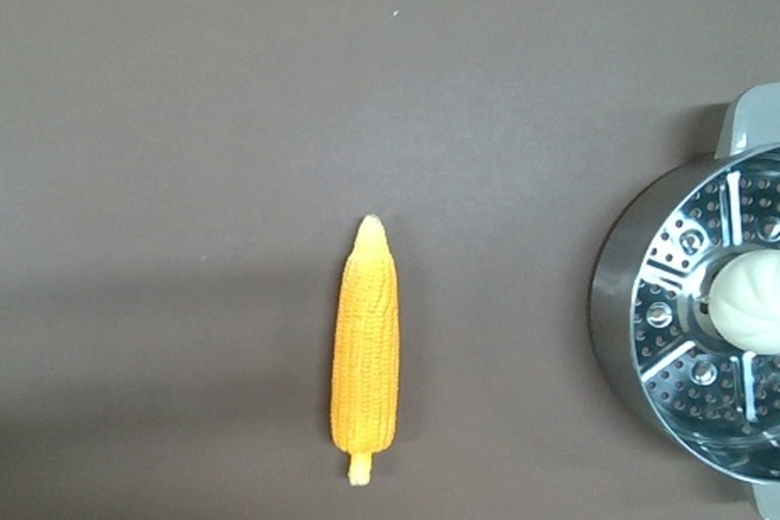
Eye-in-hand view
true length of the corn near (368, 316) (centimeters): 20.8
